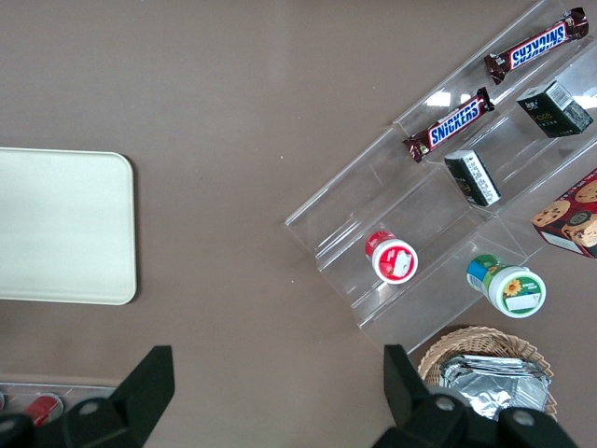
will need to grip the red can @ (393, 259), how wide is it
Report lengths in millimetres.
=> 47 millimeters
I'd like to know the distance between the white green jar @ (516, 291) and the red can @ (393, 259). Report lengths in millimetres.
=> 123 millimeters
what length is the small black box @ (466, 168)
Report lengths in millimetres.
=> 76 millimeters
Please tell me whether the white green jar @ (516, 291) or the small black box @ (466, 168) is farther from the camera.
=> The small black box
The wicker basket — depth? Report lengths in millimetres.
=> 609 millimeters
